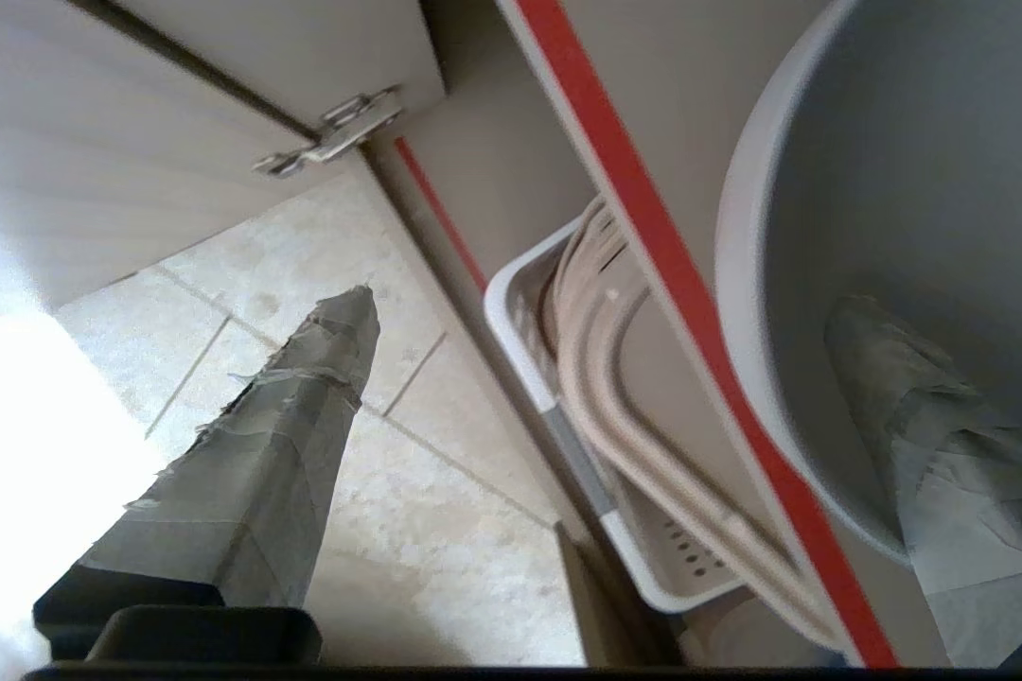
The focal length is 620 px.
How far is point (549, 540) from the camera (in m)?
0.698
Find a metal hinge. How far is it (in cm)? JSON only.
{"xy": [374, 110], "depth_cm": 43.5}
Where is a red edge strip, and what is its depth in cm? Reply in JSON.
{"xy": [605, 129], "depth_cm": 14.7}
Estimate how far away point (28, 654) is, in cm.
65.6
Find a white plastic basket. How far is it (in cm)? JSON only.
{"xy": [680, 575], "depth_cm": 42.7}
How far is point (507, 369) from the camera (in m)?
0.555
